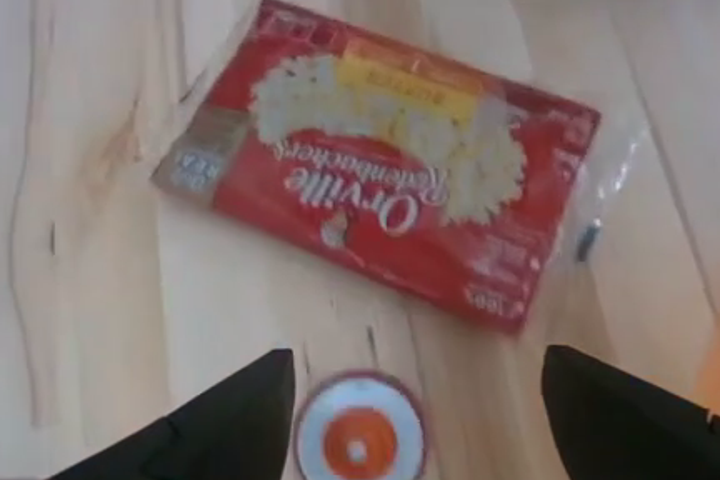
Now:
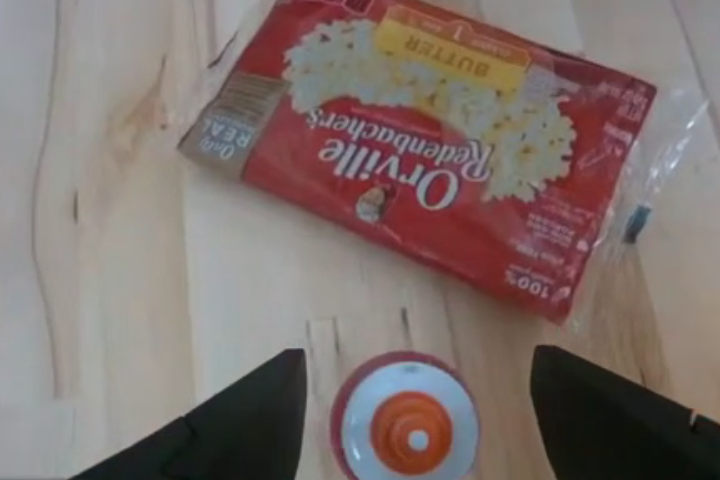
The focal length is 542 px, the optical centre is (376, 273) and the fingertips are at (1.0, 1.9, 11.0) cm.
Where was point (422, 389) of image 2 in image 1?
[371, 405]
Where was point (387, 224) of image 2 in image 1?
[351, 248]
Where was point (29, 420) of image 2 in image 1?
[8, 448]
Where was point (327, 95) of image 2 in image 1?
[292, 127]
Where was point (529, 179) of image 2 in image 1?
[484, 202]
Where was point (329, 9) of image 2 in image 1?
[293, 45]
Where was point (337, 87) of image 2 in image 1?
[302, 119]
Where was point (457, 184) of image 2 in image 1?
[416, 208]
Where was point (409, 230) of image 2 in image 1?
[372, 254]
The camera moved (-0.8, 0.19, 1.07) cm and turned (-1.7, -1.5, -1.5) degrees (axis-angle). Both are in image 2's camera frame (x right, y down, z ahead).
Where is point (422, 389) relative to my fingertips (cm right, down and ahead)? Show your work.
Same point in image 1: (371, 405)
Lens distortion: small
Corrected for the turn = (371, 405) rotated by (1.7, 1.5, 1.5) degrees = (382, 388)
Parallax in x = 382 - 422 = -40 px
Pixels from centre = 382 - 376 = 6 px
Depth = (focal length · move right - pixels from centre · move ahead) / parallax = (542 · (-0.8) - 6 · 1.07) / (-40) = (-433.6 - 6.42) / (-40) = -440.02 / (-40) = 11.0 cm
Right of the camera = (x - centre x) · depth / focal length = (422 - 376) · 11.0 / 542 = 0.9 cm
Down from the camera = (y - centre y) · depth / focal length = (389 - 273) · 11.0 / 542 = 2.4 cm
From the fingertips = (right, down, depth) - fingertips = (0.9, 2.4, 11.0) - (1.0, 1.9, 11.0) = (-0.1, 0.5, 0.0) cm
Between the fingers? yes
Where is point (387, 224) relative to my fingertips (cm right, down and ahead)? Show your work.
Same point in image 1: (351, 248)
Lens distortion: small
Corrected for the turn = (351, 248) rotated by (1.7, 1.5, 1.5) degrees = (366, 231)
Parallax in x = 366 - 387 = -21 px
Pixels from centre = 366 - 376 = -10 px
Depth = (focal length · move right - pixels from centre · move ahead) / parallax = (542 · (-0.8) - (-10) · 1.07) / (-21) = (-433.6 - (-10.7)) / (-21) = -422.9 / (-21) = 20.1 cm
Right of the camera = (x - centre x) · depth / focal length = (387 - 376) · 20.1 / 542 = 0.4 cm
Down from the camera = (y - centre y) · depth / focal length = (224 - 273) · 20.1 / 542 = -1.8 cm
From the fingertips = (right, down, depth) - fingertips = (0.4, -1.8, 20.1) - (1.0, 1.9, 11.0) = (-0.6, -3.7, 9.1) cm
Between the fingers? no
